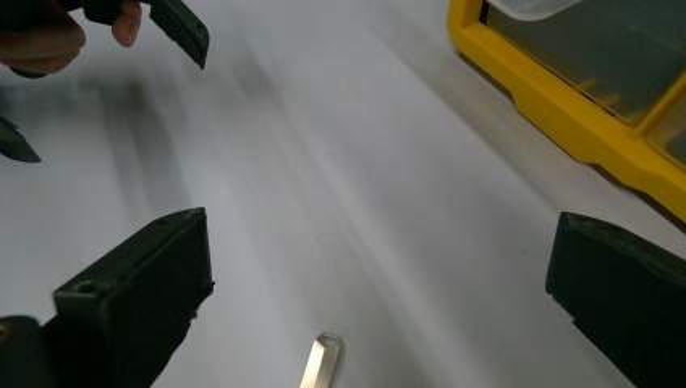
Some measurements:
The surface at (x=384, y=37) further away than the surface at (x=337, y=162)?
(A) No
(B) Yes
(B) Yes
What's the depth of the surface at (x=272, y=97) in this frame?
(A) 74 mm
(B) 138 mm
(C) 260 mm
(C) 260 mm
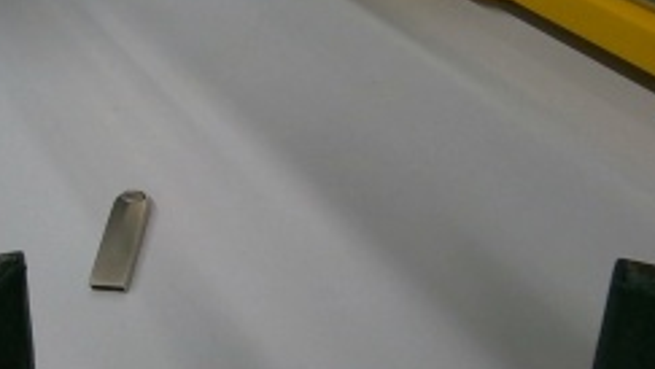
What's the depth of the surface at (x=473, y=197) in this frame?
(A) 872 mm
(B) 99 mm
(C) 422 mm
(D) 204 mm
(D) 204 mm
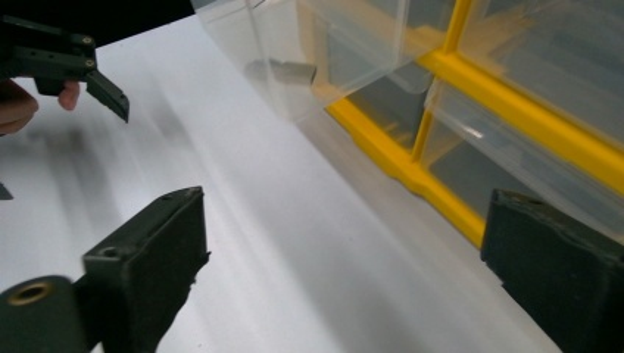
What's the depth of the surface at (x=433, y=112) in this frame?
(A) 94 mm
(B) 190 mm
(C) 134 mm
(B) 190 mm
